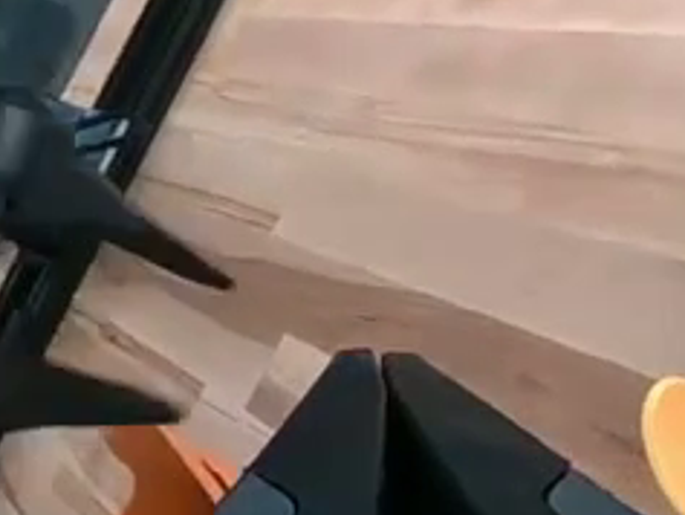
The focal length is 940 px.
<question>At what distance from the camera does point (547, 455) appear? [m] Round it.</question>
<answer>0.08 m.</answer>
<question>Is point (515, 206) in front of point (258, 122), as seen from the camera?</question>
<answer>Yes.</answer>
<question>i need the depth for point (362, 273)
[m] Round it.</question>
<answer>0.46 m.</answer>
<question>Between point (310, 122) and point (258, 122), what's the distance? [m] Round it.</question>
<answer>0.05 m.</answer>
